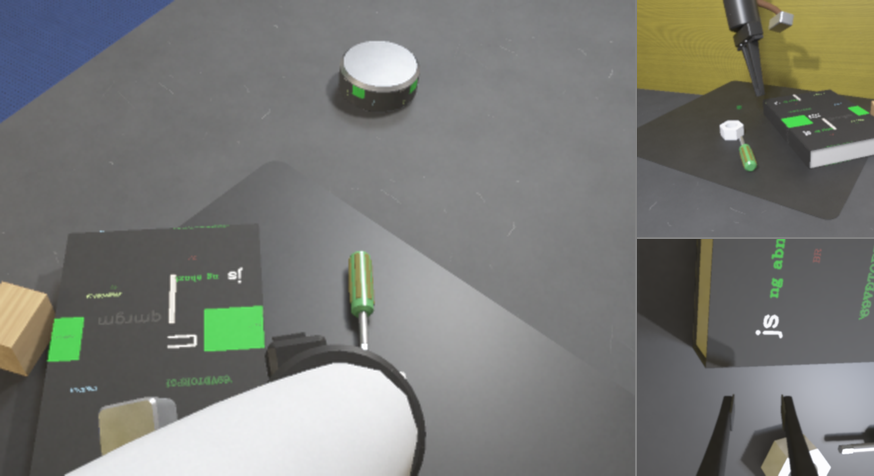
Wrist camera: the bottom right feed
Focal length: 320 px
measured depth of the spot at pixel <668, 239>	15.6 cm.
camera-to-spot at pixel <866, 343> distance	18.0 cm.
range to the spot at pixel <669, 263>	16.0 cm.
